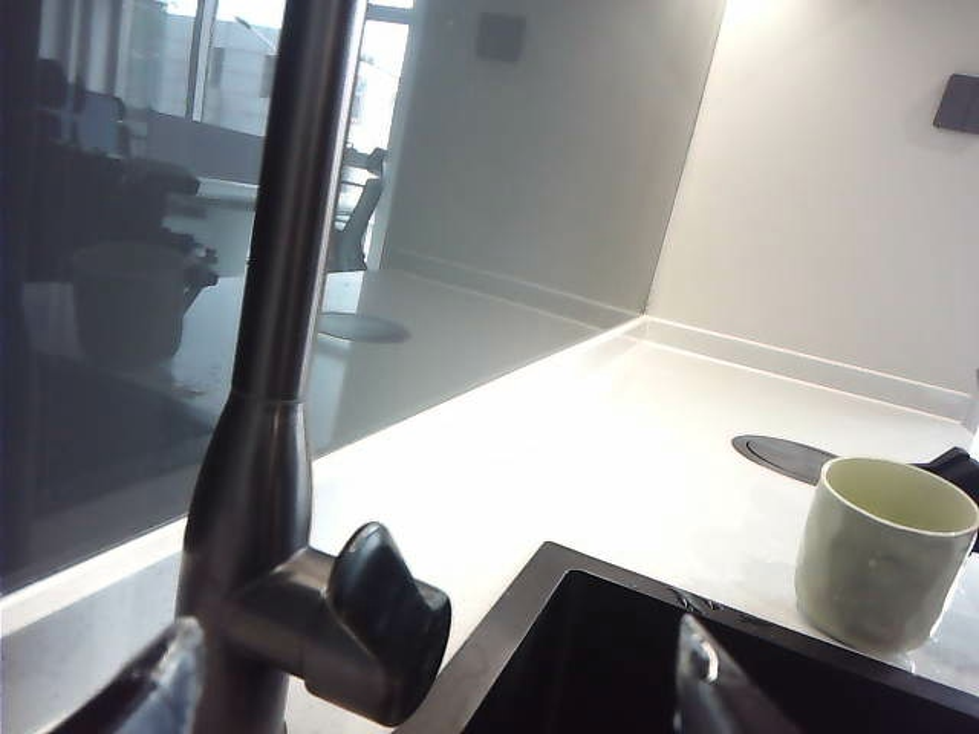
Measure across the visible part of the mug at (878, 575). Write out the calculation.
Actual span ≈ 12.4 cm
Opposite edges: (860, 646), (908, 465)
Span in the image = sqrt((908 - 860)^2 + (646 - 465)^2) = 187 px
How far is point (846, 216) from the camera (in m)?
1.208
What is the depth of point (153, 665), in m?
0.084
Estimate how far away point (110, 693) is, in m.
0.080
